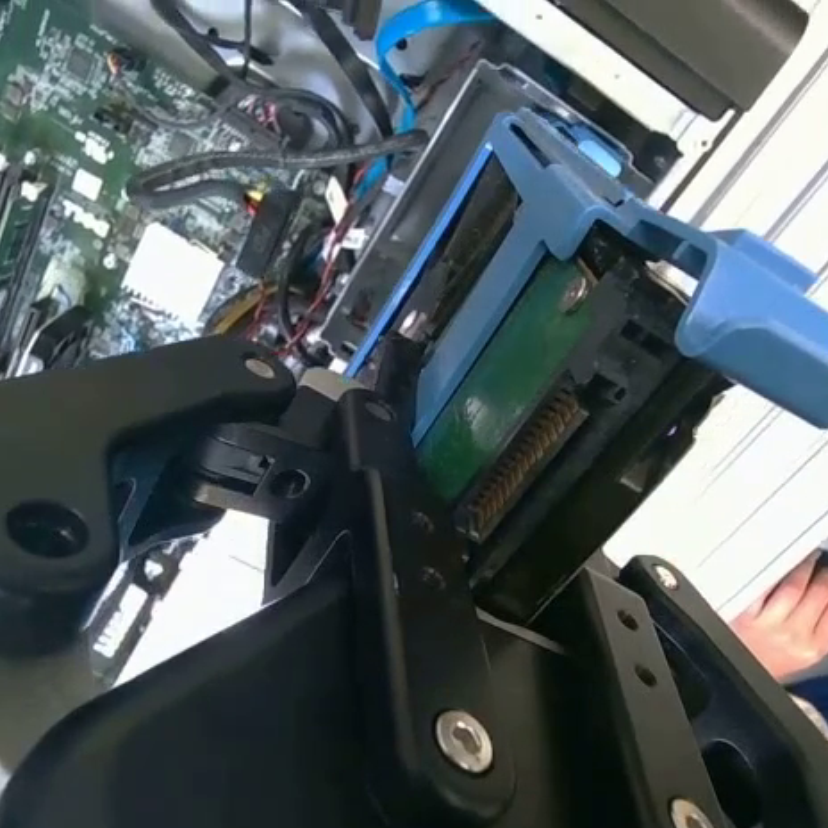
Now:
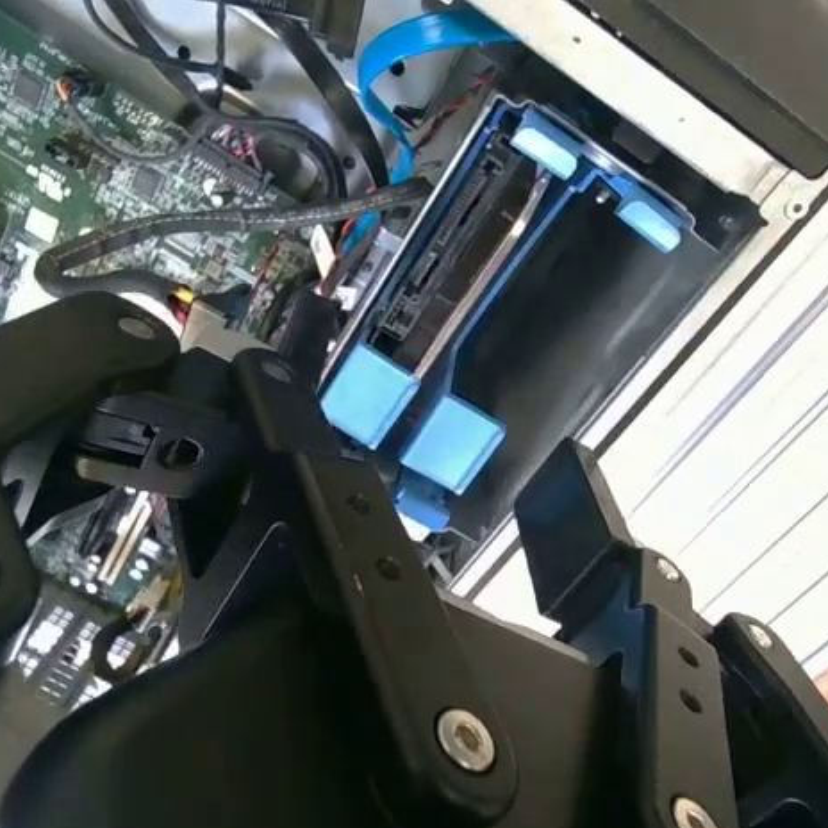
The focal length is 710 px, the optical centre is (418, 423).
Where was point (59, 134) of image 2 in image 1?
[105, 104]
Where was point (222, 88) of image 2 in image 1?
[247, 64]
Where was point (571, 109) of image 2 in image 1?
[538, 74]
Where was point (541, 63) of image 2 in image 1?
[514, 35]
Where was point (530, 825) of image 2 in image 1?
on the gripper
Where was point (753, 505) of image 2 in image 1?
[706, 431]
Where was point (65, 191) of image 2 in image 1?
[108, 154]
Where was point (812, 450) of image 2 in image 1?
hidden
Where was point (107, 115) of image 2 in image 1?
[147, 87]
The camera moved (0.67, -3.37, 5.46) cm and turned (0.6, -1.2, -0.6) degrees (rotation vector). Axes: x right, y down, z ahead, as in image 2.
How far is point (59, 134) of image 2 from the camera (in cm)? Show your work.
Match in image 1: (105, 104)
Lens distortion: small
With the camera's turn undone = (105, 104) rotated by (-0.6, 1.2, 0.6) degrees = (127, 113)
Disparity in x = 127 - 59 = 68 px
Pixels from centre = 127 - 418 = -291 px
Depth = (focal length * move right - pixels from centre * move ahead) / disparity = (710 * 0.67 - (-291) * 5.46) / 68 = (475.7 - (-1588.86)) / 68 = 2064.56 / 68 = 30.4 cm
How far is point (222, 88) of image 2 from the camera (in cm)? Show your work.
Match in image 1: (247, 64)
Lens distortion: small
With the camera's turn undone = (247, 64) rotated by (-0.6, 1.2, 0.6) degrees = (267, 73)
Disparity in x = 267 - 222 = 45 px
Pixels from centre = 267 - 418 = -151 px
Depth = (focal length * move right - pixels from centre * move ahead) / disparity = (710 * 0.67 - (-151) * 5.46) / 45 = (475.7 - (-824.46)) / 45 = 1300.16 / 45 = 28.9 cm
